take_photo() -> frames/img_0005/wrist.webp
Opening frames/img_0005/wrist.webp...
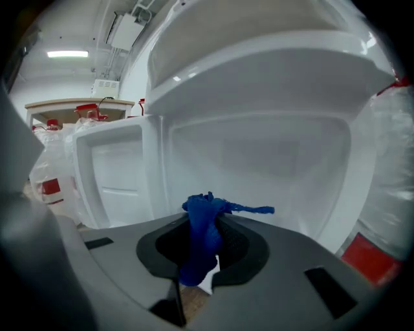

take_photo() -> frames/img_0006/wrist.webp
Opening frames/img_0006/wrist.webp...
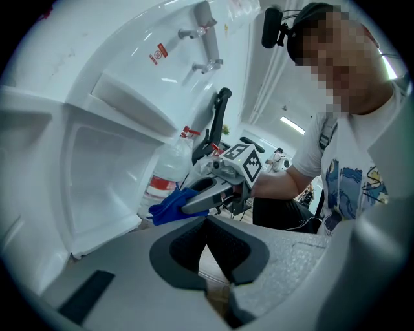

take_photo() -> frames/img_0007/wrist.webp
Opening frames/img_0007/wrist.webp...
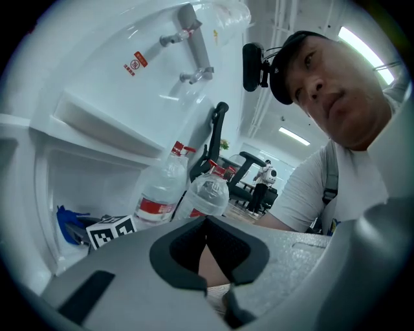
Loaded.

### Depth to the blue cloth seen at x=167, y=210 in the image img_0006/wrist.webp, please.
about 15.5 centimetres

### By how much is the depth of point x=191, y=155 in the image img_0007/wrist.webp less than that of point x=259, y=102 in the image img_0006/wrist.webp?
146.4 centimetres

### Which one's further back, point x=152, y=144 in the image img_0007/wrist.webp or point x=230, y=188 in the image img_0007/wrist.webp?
point x=230, y=188 in the image img_0007/wrist.webp

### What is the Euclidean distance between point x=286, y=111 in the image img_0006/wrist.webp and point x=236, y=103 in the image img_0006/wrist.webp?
about 194.5 centimetres

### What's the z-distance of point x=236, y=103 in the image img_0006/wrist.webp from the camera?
about 184.1 centimetres

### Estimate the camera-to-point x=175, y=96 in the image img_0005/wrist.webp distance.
about 10.0 centimetres

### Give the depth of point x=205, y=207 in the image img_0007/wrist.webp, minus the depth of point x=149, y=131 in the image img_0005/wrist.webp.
32.4 centimetres

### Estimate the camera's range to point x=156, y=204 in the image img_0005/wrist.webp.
about 19.0 centimetres

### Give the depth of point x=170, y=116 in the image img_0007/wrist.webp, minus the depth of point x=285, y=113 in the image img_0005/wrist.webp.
7.5 centimetres

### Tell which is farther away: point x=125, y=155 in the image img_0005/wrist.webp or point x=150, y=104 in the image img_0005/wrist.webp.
point x=125, y=155 in the image img_0005/wrist.webp

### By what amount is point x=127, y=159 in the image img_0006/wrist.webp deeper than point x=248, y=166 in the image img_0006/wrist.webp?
about 11.8 centimetres

